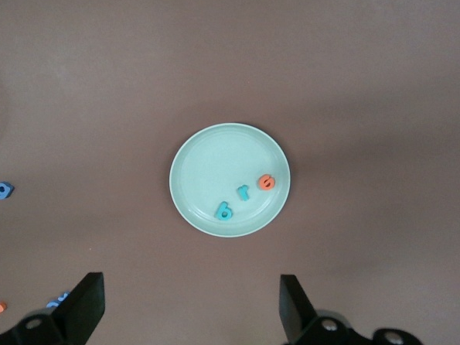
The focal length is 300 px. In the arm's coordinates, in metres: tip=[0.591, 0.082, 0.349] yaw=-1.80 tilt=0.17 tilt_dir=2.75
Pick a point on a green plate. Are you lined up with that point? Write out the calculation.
Green plate: at (206, 171)
Where the gripper would land: (211, 150)
Gap right in the picture ~ -0.010 m
Gap up in the picture ~ -0.036 m
Picture right, in the arm's axes = (cos(yaw), sin(yaw)) = (cos(-1.80), sin(-1.80)) = (-0.227, -0.974)
Picture up, in the arm's axes = (-sin(yaw), cos(yaw)) = (0.974, -0.227)
Move = gap right * picture right + gap up * picture up = -0.010 * (-0.227, -0.974) + (-0.036) * (0.974, -0.227) = (-0.033, 0.018) m
Goal = tip + move = (0.591, 0.082) + (-0.033, 0.018) = (0.558, 0.100) m
Distance to move = sqrt((-0.033)**2 + 0.018**2) = 0.038 m
Lined up (within 0.02 m)? 0.038 >= 0.02, so no
